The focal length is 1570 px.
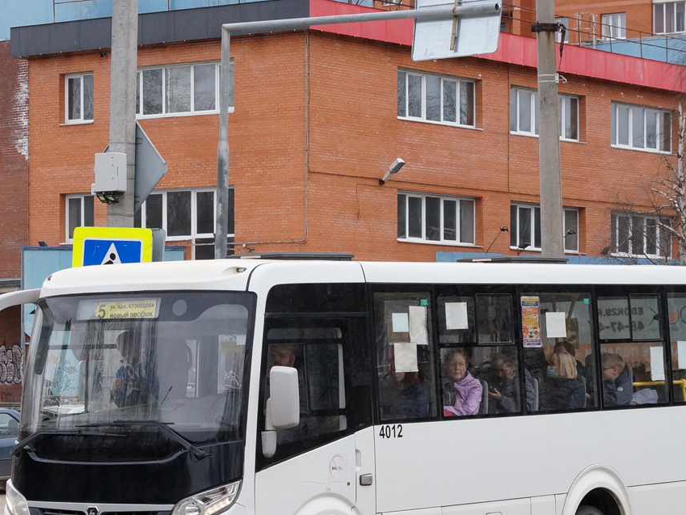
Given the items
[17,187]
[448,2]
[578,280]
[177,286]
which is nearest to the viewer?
[177,286]

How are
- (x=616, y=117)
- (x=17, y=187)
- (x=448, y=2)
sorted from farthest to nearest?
(x=17, y=187), (x=616, y=117), (x=448, y=2)

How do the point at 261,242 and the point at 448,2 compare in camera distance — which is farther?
the point at 261,242

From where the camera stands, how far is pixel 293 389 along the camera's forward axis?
1021 centimetres

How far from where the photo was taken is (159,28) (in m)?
42.0

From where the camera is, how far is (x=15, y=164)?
61.7 meters

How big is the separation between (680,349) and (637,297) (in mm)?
742

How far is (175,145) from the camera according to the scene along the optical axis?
41455 mm

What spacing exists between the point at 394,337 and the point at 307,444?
1259 mm

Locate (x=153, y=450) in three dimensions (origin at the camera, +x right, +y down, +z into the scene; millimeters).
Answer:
(-1235, 1261, 10223)

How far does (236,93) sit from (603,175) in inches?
488

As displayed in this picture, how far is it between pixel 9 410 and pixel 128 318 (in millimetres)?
18950

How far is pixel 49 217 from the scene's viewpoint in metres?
43.1

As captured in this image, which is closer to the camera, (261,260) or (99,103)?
(261,260)

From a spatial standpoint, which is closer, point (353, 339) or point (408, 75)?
point (353, 339)

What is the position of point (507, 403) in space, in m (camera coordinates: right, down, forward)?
(1.29, 1.14, 12.22)

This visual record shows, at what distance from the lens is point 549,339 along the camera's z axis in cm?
1267

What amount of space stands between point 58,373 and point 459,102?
110 feet

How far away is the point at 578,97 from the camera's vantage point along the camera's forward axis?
154 ft

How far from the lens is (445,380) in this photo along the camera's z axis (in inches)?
463

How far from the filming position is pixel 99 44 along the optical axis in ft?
140

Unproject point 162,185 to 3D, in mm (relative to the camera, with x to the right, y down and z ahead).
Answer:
(-4774, -1903, 41733)

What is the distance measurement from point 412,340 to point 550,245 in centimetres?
715
